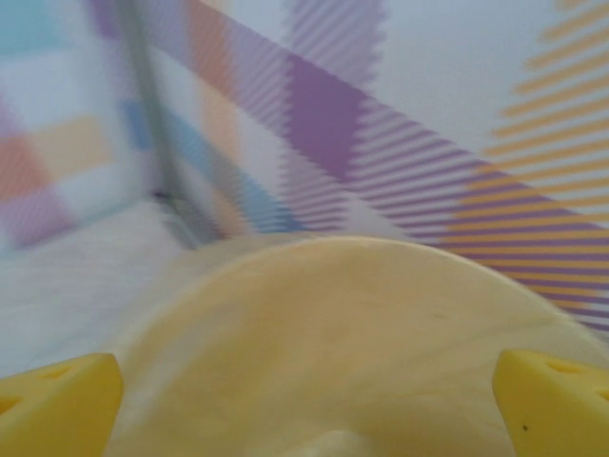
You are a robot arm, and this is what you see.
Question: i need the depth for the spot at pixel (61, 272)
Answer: 53.9 centimeters

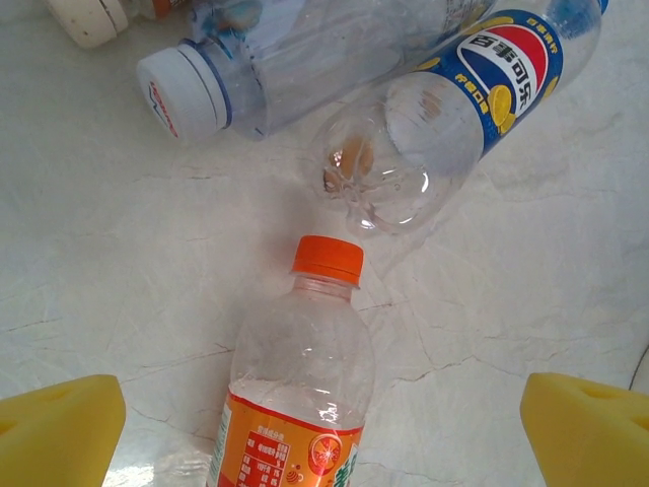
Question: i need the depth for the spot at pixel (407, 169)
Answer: 17.0 centimeters

